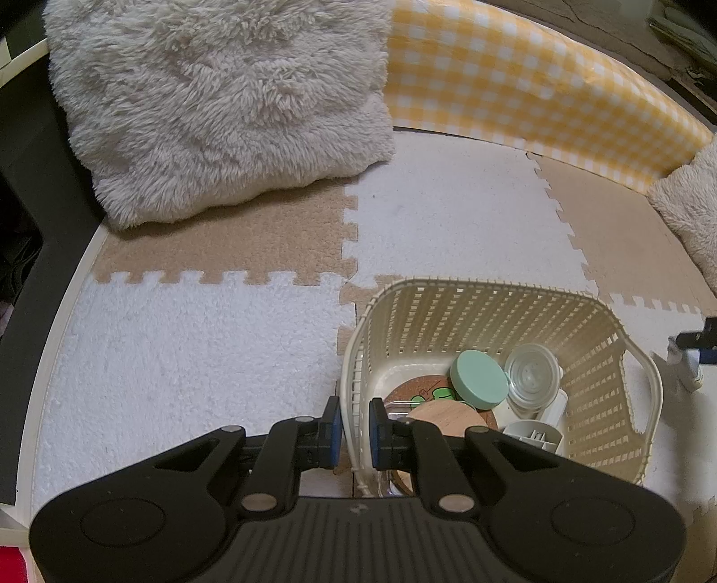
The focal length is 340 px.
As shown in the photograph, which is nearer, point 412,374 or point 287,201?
point 412,374

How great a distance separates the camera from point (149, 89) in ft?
0.615

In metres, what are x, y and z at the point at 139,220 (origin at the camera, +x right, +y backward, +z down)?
(-0.231, -0.288, -0.112)

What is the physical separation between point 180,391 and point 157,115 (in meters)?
0.238

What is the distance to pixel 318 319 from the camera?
27.6 centimetres

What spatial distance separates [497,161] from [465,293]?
0.339m

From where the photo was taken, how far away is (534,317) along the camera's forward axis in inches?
8.43

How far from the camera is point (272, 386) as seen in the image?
0.247 metres

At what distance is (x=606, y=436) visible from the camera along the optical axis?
0.603 ft

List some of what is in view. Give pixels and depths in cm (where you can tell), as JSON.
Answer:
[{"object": "fluffy white pillow", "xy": [224, 103], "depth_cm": 22.3}, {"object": "clear plastic cup", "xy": [532, 378]}, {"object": "soft puzzle-piece floor mat", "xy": [188, 341], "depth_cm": 25.9}, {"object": "round mint-green lid", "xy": [478, 380], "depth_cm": 23.4}, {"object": "flat round cork coaster", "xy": [419, 391], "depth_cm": 24.2}, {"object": "cream plastic basket", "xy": [493, 310], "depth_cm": 21.1}]

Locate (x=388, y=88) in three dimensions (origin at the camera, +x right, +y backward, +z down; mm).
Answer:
(42, -370, -324)

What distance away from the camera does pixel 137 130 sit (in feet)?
0.692

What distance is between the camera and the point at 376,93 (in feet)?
1.035

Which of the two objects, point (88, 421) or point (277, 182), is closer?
point (88, 421)

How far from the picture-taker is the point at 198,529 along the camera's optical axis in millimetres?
48

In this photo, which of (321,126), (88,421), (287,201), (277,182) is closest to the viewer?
(88,421)

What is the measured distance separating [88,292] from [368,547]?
376 millimetres

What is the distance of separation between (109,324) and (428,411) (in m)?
0.295
